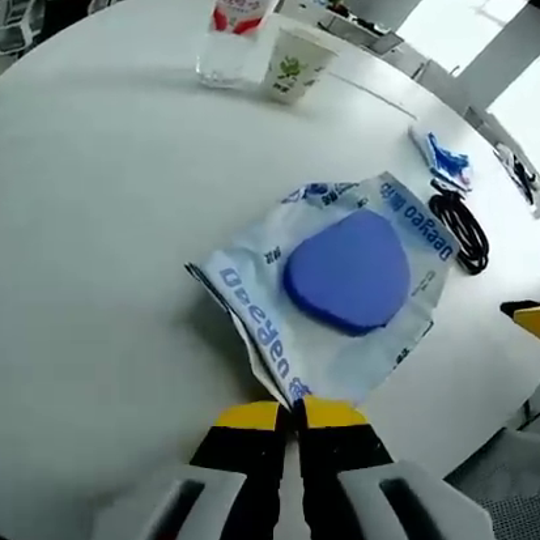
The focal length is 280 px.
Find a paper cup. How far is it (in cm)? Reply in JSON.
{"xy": [300, 60], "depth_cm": 20.7}
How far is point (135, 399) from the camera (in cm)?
10.1
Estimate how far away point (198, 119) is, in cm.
19.3
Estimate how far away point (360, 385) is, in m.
0.144
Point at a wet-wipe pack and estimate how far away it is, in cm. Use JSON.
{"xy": [300, 357], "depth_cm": 13.5}
